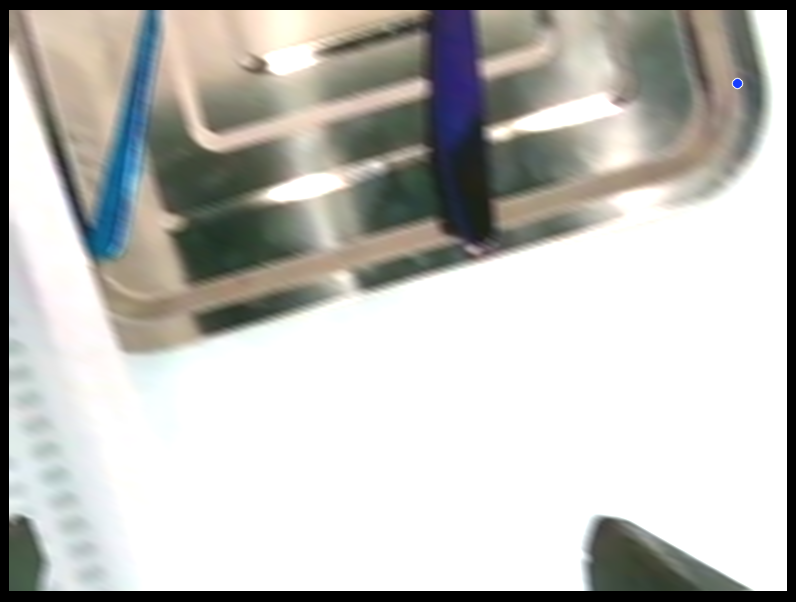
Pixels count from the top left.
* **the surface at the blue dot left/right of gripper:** right
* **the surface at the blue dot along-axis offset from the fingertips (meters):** 0.224
